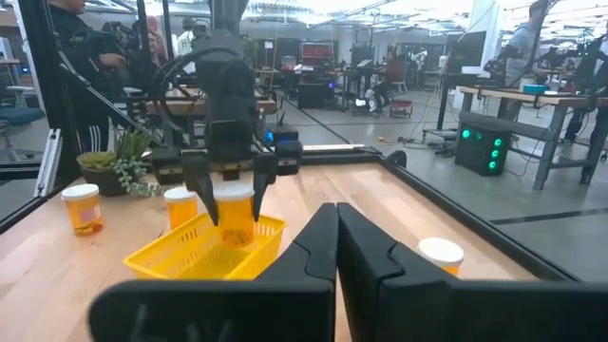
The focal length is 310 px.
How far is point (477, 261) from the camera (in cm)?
42.8
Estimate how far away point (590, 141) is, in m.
3.20
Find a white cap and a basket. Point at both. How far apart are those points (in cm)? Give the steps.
White cap: at (440, 251), depth ≈ 33.5 cm
Basket: at (186, 256), depth ≈ 36.3 cm
Offset across the image ≈ 28.7 cm
Depth offset = 36.3 − 33.5 = 2.8 cm
Straight-line distance = √(offset across the image² + depth offset²) = √(28.7² + 2.8²) = 28.8 cm
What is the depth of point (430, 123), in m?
4.76
